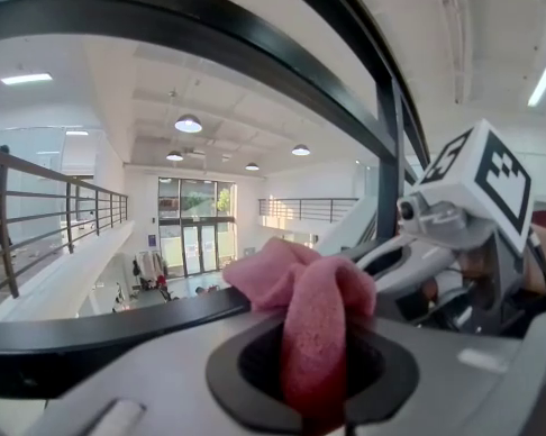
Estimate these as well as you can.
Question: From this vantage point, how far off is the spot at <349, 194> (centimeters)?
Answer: 492.7 centimeters

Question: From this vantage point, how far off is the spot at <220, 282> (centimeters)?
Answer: 666.7 centimeters

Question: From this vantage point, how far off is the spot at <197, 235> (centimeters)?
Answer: 731.1 centimeters

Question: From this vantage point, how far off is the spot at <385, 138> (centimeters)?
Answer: 21.8 centimeters

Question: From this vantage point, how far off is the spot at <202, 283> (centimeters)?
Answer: 650.3 centimeters

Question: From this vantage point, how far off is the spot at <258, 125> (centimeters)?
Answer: 491.4 centimeters

